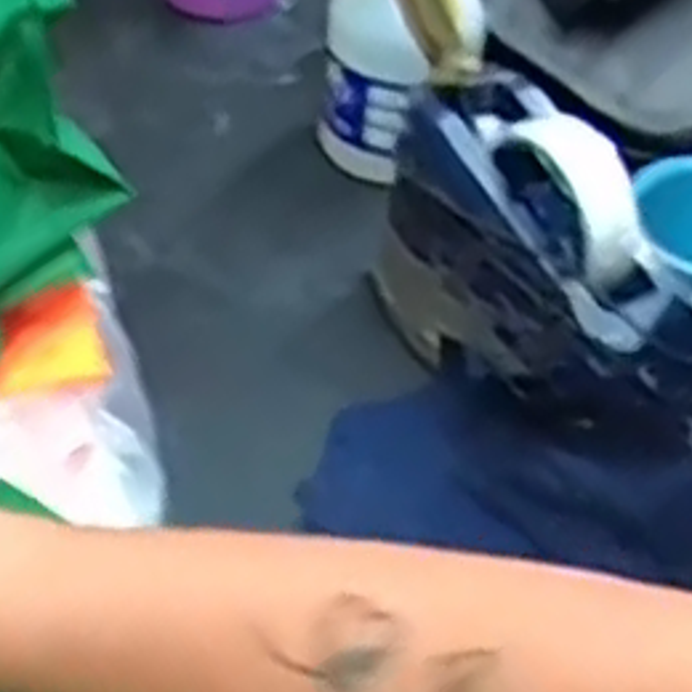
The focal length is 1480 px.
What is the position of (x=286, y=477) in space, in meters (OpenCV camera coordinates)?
(-0.026, 0.057, 0.636)

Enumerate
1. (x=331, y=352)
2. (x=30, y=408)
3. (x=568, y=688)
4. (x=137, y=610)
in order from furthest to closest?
(x=331, y=352) → (x=30, y=408) → (x=137, y=610) → (x=568, y=688)

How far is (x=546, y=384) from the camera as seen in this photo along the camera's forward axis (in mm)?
623

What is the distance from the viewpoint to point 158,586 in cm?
36.9

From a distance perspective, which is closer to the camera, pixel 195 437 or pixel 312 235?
pixel 195 437

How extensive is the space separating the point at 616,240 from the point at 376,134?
19.9 cm

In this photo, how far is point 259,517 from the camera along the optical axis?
622 mm

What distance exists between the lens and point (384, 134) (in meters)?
0.774

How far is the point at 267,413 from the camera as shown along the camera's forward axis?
0.655 metres

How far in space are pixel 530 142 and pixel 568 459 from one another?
134 mm

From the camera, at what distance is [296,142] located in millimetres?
825

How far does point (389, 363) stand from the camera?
27.48 inches

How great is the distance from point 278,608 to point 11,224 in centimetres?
27.8

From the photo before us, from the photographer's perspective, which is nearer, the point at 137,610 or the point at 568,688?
the point at 568,688

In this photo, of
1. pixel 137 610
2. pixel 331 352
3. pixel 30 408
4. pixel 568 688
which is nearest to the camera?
pixel 568 688

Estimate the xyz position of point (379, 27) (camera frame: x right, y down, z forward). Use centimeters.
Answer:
(1.6, -16.0, 75.4)

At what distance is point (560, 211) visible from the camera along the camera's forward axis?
626 millimetres

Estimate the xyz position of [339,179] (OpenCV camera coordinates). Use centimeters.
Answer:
(-0.4, -8.8, 79.2)

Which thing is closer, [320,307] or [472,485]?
[472,485]

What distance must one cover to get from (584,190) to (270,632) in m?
0.316

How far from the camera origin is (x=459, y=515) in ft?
2.080

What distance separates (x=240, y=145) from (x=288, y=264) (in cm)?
11.3

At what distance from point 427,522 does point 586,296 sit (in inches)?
4.59
